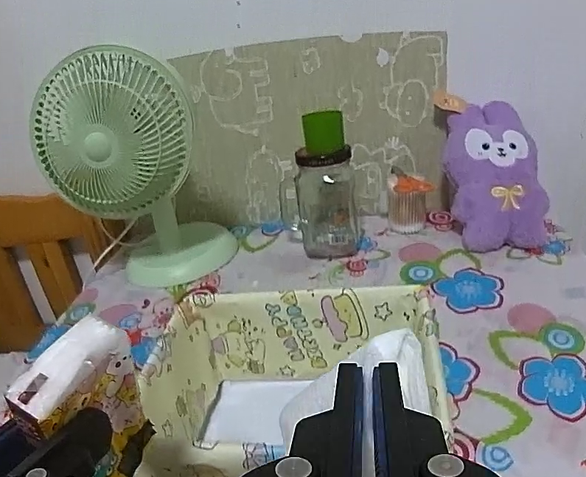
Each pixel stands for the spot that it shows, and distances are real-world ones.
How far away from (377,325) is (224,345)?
13.0 cm

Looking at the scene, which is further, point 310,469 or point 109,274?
point 109,274

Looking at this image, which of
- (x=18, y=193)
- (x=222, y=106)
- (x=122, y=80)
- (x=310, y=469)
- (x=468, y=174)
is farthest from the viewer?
(x=18, y=193)

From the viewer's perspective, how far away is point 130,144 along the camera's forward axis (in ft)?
1.565

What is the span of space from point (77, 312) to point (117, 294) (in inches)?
2.54

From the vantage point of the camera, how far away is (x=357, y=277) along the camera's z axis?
21.56 inches

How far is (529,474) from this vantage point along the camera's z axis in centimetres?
25.8

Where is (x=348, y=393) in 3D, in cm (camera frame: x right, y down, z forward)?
(1.3, 3.8, 10.6)

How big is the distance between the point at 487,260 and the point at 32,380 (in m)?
0.525

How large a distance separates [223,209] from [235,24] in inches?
11.67

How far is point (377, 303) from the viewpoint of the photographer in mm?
338

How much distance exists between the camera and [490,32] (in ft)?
1.877

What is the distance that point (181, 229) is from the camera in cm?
70.8

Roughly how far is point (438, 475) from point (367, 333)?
0.918 ft

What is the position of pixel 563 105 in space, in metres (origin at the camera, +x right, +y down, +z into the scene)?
(0.414, -0.216, 0.598)

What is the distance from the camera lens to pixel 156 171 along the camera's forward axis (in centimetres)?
50.2

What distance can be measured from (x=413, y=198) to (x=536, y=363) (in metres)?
0.308

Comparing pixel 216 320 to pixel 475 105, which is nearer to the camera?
pixel 216 320

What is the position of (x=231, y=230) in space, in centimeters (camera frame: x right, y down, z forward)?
(-9.9, -1.4, 73.0)

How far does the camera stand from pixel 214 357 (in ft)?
1.243

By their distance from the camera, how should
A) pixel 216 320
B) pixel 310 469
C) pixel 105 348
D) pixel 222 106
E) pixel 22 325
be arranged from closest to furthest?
pixel 310 469 → pixel 105 348 → pixel 216 320 → pixel 222 106 → pixel 22 325

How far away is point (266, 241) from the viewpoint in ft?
2.231

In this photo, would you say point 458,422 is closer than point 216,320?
Yes
